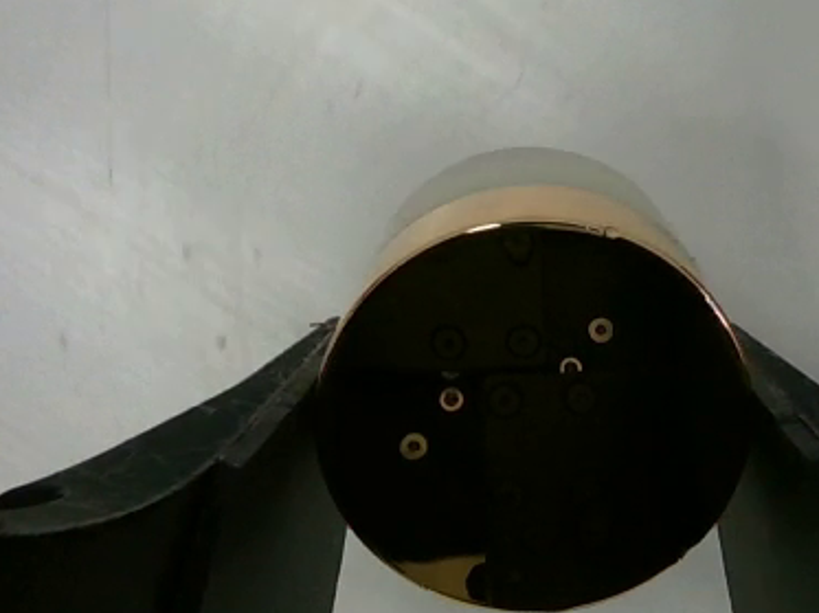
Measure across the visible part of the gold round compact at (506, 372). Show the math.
True size: about 5.3 cm
Edge pixels: (365, 294), (728, 495)
Size in the image = sqrt((728 - 365)^2 + (495 - 294)^2) = 415 px
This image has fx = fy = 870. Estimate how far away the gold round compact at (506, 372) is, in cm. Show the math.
Depth = focal length * true size / size in the image = 870 * 5.3 / 415 = 11.1 cm
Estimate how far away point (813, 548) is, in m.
0.081
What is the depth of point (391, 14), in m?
0.223
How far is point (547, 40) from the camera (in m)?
0.228
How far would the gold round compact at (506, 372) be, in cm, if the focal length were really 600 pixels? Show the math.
Depth = focal length * true size / size in the image = 600 * 5.3 / 415 = 7.7 cm
